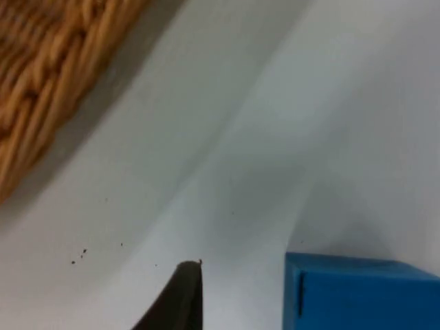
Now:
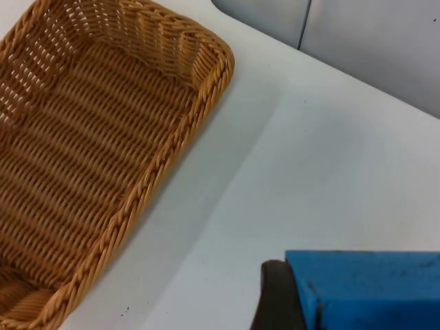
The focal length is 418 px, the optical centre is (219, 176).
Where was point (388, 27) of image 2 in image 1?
out of view
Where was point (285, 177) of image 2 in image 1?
[414, 11]
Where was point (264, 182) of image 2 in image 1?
[366, 19]
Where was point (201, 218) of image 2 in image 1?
[227, 90]
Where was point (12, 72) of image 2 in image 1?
out of view
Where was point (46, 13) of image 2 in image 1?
out of view
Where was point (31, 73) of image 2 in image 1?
out of view
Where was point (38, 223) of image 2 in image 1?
out of view
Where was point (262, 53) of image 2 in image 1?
out of view
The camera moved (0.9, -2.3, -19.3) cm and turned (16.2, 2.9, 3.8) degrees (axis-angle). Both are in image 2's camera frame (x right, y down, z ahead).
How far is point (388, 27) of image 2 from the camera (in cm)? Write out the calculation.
Match in image 1: out of view, so can't triangulate
Depth by eye ≈ 39.0 cm
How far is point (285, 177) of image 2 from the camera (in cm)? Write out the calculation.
Match in image 1: (414, 11)
Lens distortion: small
With the camera's turn undone = (414, 11) rotated by (-16.2, -2.9, -3.8) degrees = (370, 128)
Shift in x = 370 − 285 = 85 px
Pixels from centre = 370 − 219 = 151 px
Depth = (focal length × move right − pixels from centre × move ahead) / shift = (418 × 0.9 − 151 × (-19.3)) / 85 = (376.2 − (-2914.3)) / 85 = 3290.5 / 85 = 38.7 cm
